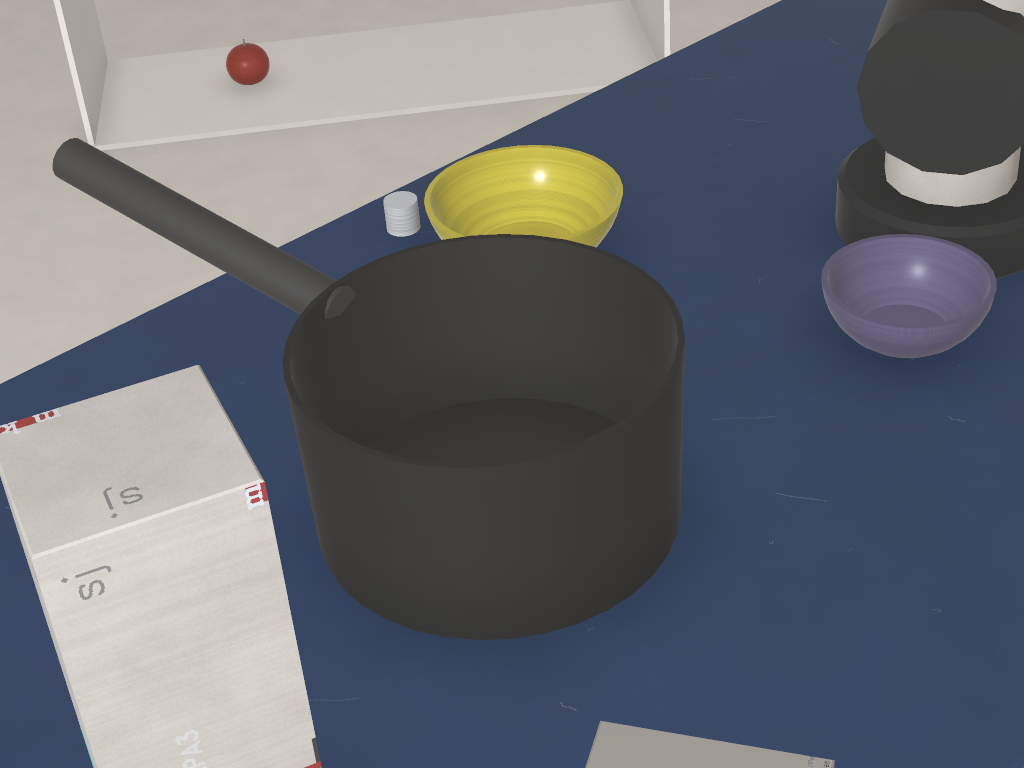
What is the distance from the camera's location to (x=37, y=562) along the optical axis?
0.473 metres

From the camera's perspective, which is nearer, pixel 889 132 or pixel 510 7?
pixel 889 132

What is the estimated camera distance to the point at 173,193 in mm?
802

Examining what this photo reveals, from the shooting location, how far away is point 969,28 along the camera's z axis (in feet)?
2.684

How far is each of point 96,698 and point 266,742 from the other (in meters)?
0.064

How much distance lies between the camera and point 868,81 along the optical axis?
0.851 metres

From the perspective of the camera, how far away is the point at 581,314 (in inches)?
31.26

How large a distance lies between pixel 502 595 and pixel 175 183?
1.723 metres

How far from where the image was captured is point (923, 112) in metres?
0.851

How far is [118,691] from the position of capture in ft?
1.676

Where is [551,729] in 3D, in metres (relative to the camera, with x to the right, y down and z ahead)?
(0.015, 0.136, 0.668)

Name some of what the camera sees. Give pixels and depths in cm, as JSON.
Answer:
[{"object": "cap", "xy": [401, 213], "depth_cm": 96.4}, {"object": "bowl", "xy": [908, 293], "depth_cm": 87.9}]

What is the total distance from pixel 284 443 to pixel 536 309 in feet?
0.458

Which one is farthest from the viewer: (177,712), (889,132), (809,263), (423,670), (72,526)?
(809,263)

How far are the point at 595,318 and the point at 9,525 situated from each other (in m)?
0.289

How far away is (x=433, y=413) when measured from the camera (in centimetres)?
83.0

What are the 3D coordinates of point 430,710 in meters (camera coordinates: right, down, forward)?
(-0.033, 0.131, 0.680)

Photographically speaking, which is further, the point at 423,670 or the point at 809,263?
the point at 809,263
